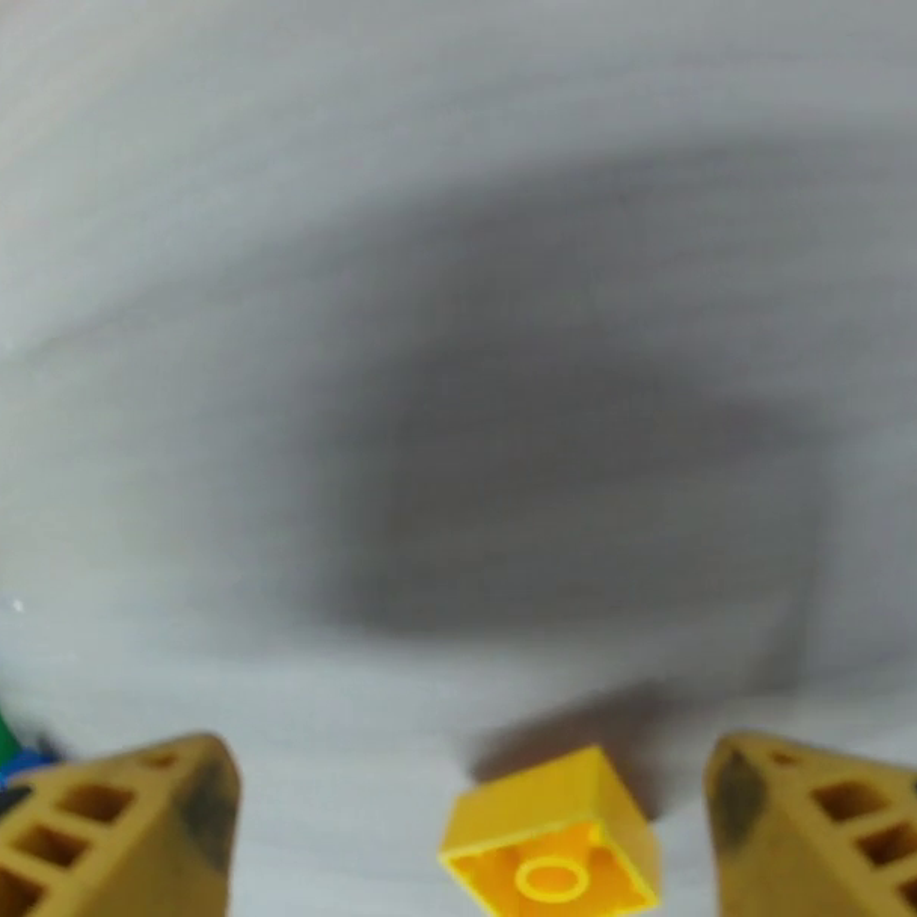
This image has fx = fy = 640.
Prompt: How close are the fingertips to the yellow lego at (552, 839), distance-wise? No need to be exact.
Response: 2 cm away.

